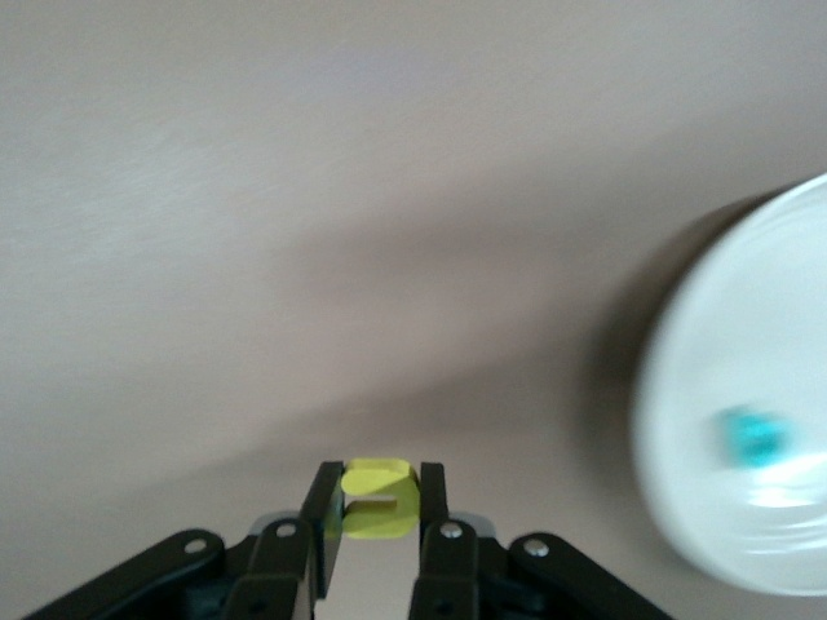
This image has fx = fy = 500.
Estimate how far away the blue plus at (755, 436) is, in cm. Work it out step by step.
Real size ≈ 2.7 cm
Opposite edges: (755, 411), (755, 466)
Size in pixels = 466 − 411 = 55 px
Depth = focal length × real size / size in pixels = 500 × 2.7 / 55 = 24.5 cm
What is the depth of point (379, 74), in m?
0.197
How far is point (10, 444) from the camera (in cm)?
21.3
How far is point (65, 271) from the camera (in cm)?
20.1
